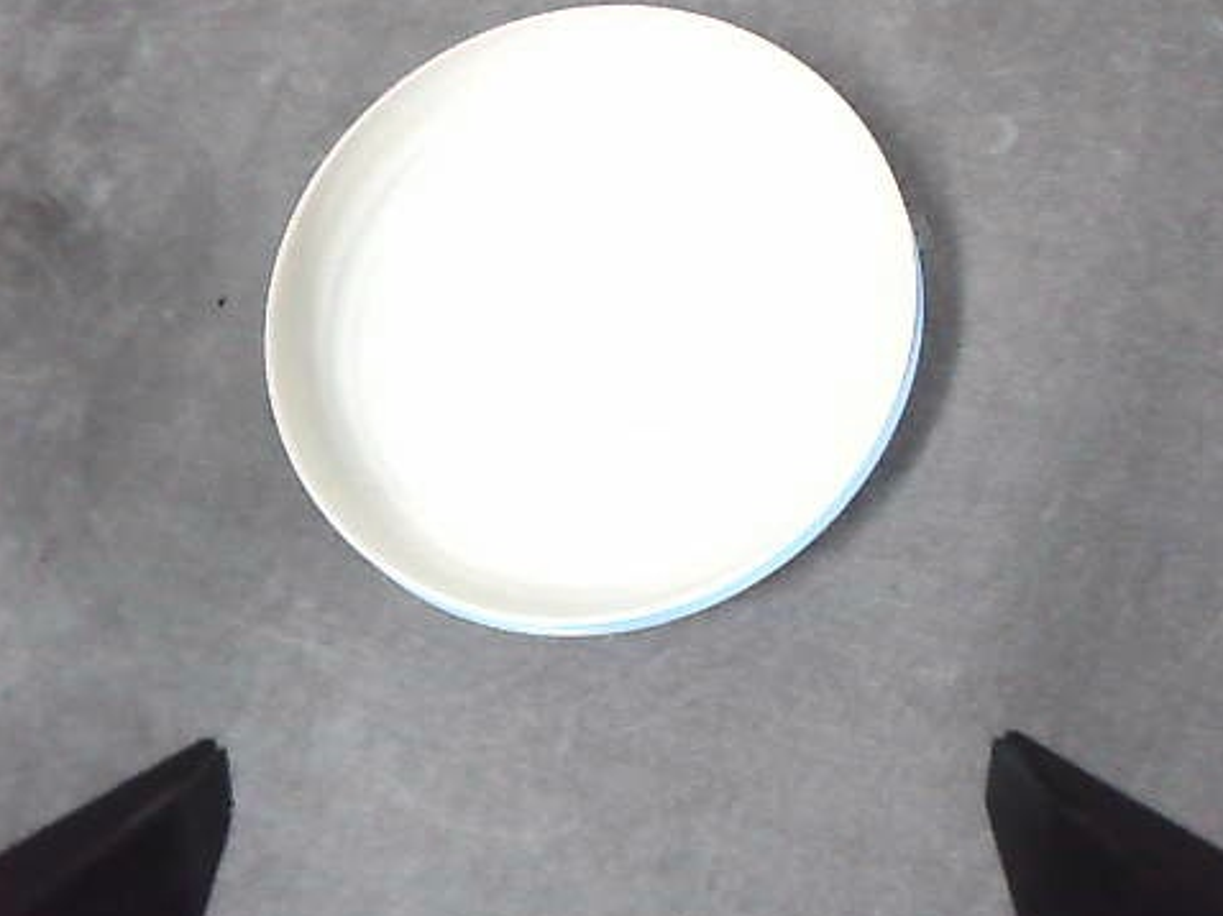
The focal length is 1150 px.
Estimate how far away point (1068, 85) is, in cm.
37.3
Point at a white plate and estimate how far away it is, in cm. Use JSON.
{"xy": [592, 310], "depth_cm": 37.9}
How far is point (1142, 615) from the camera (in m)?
0.32
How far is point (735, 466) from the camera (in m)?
0.35
